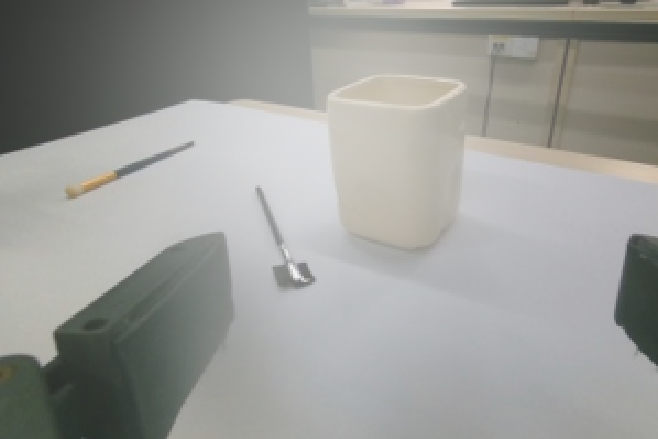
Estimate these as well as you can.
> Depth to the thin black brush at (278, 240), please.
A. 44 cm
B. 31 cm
B
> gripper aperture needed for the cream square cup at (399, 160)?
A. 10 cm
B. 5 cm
A
